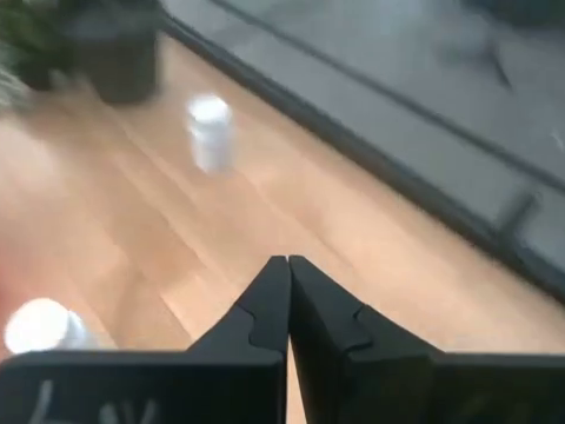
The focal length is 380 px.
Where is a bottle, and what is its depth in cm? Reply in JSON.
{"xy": [210, 116], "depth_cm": 35.5}
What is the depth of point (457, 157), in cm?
153.0
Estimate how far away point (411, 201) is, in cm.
38.0
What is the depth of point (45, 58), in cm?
43.9
